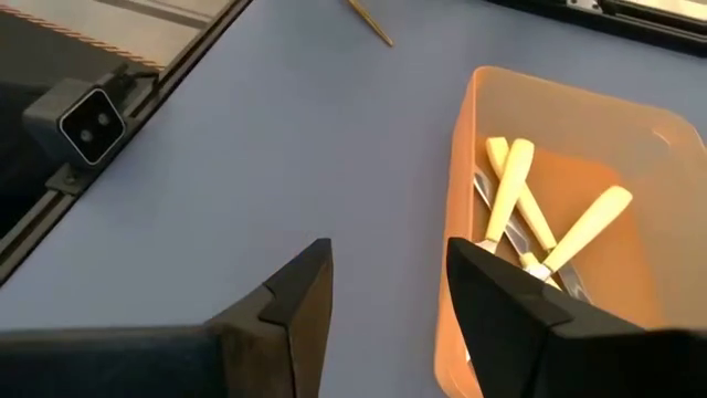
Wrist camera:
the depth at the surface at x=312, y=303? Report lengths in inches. 2.9 inches.
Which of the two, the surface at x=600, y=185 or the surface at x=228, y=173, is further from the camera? The surface at x=600, y=185.
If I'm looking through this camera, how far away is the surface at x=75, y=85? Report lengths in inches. 9.5 inches.
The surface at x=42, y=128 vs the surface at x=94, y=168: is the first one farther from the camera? No.
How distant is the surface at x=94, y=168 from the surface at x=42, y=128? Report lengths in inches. 1.7 inches.
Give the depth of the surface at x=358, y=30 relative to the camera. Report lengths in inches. 16.6 inches.
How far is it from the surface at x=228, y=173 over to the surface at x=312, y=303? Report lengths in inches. 9.3 inches.
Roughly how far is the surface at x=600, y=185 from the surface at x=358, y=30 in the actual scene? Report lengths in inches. 12.0 inches.
